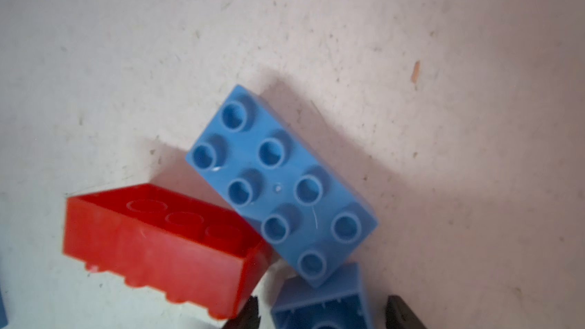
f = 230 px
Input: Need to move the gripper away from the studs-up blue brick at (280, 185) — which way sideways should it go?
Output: Right
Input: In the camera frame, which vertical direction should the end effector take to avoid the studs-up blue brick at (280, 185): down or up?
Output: Down
